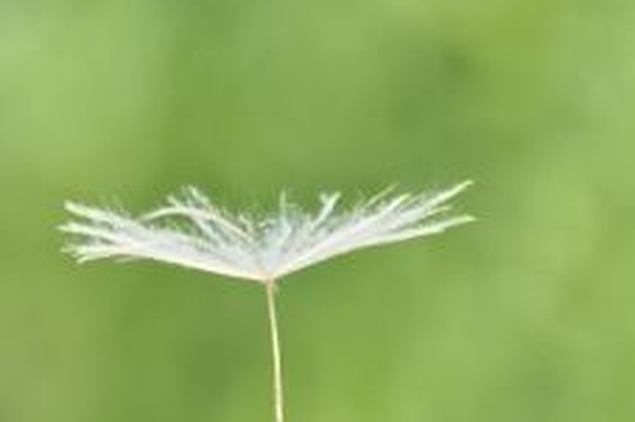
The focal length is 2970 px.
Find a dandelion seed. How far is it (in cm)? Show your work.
Location: (264, 266)
Edges: (62, 227), (465, 222)
Span in the image = √((465 - 62)² + (227 - 222)²) = 403 px
Real span ≈ 1.4 cm
Distance from the camera = focal length × real span / span in the image = 2970 × 1.4 / 403 = 10.3 cm
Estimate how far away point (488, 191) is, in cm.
11.5
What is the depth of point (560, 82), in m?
0.116
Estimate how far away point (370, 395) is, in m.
0.115
